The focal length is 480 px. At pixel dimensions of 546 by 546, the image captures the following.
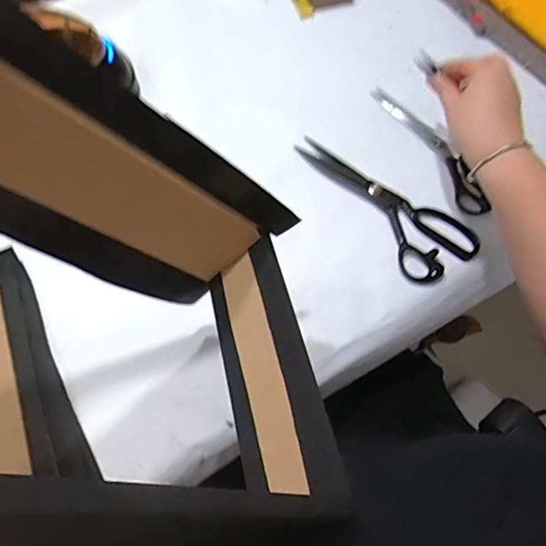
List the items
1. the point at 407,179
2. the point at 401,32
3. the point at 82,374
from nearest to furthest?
the point at 82,374 → the point at 407,179 → the point at 401,32

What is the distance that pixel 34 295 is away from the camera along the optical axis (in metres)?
0.536

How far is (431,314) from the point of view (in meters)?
0.528

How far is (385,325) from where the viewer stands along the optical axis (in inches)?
20.25

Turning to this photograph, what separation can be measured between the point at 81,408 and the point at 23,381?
6.1cm

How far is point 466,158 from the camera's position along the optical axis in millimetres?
551

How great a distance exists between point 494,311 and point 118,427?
0.931 meters

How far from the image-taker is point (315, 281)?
0.536 metres

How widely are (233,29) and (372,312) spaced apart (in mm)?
558

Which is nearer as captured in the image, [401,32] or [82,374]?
[82,374]

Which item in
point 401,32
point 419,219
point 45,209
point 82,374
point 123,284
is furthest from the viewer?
point 401,32

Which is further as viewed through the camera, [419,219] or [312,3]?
[312,3]

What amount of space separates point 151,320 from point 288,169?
0.246 metres

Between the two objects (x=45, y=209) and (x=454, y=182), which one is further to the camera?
(x=454, y=182)

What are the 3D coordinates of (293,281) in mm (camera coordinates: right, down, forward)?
(24, 11, 536)

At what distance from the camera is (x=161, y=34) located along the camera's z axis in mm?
859

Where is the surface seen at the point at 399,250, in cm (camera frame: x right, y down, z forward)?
(14.6, -2.5, 54.6)

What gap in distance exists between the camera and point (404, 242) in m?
0.548

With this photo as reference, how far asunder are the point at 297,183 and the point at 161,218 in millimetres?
248

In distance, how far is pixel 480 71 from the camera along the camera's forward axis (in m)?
0.511

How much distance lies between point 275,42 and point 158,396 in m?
0.594

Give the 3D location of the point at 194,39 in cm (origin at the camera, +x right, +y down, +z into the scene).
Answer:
(-13.3, -39.8, 84.3)

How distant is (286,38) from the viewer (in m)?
0.778
